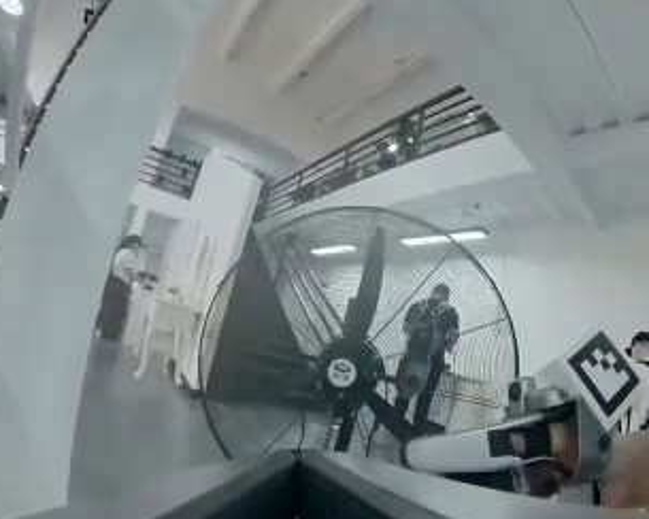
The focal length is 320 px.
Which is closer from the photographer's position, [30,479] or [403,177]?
[30,479]

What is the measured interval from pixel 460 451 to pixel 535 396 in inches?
3.13

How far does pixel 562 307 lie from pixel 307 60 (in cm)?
469.8

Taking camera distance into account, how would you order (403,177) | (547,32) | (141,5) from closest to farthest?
(141,5), (547,32), (403,177)

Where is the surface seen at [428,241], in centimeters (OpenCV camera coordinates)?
(24.4, -4.4, 74.2)

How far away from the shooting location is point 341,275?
2.527 ft

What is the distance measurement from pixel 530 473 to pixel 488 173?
289.1cm

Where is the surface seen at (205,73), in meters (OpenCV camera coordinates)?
(-1.973, -3.253, 4.932)

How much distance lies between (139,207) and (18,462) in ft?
16.848

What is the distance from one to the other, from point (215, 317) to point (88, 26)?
82.4cm

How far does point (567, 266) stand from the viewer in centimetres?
276.9

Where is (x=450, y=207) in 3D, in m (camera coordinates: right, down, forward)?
(1.356, -0.571, 3.394)

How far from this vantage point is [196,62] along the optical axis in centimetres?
481.9

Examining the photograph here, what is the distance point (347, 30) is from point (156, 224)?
158.37 inches

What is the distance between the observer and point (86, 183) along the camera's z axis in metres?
0.527

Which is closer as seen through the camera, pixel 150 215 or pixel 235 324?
pixel 235 324

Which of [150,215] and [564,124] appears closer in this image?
[564,124]

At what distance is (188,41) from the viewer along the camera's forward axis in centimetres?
65.9

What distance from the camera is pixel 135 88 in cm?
58.5

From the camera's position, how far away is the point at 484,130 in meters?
2.958

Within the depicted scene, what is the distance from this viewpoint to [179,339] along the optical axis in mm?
2795

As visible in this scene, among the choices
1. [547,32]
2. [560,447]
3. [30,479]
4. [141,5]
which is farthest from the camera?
[547,32]

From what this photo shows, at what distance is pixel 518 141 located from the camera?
1.967m
